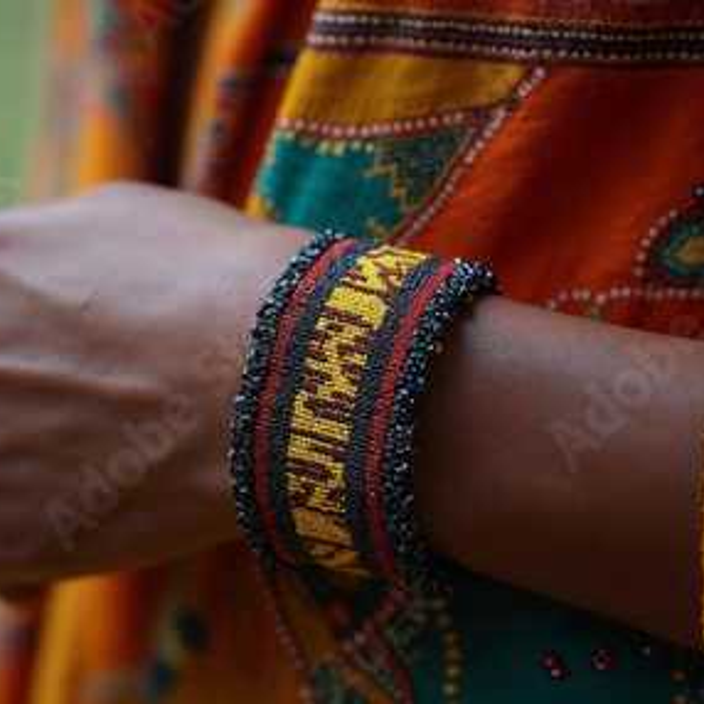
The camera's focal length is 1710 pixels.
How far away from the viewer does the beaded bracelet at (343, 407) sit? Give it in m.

0.290 m

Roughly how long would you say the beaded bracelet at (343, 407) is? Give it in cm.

5.6 cm

